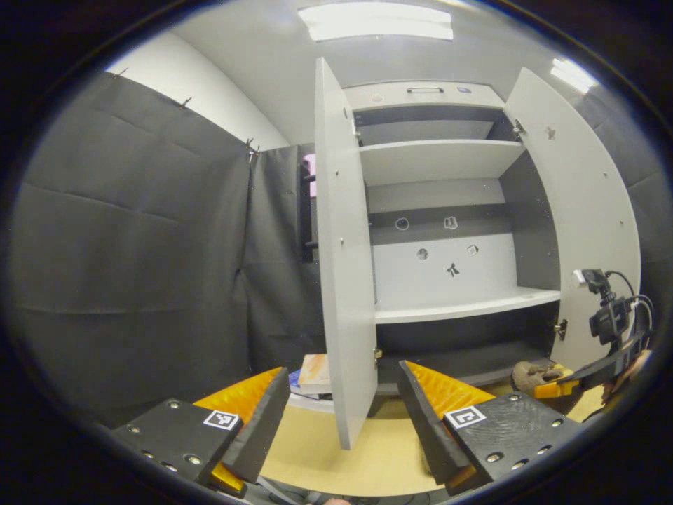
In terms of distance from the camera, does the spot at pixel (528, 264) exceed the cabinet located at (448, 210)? no
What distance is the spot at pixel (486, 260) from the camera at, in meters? approx. 0.652 meters
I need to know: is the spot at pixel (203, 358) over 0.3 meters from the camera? yes
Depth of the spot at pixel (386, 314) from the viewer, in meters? approx. 0.486 meters
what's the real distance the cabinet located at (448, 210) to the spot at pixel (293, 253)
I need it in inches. approx. 30.5 inches
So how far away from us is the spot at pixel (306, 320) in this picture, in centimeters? approx. 109.8 centimeters
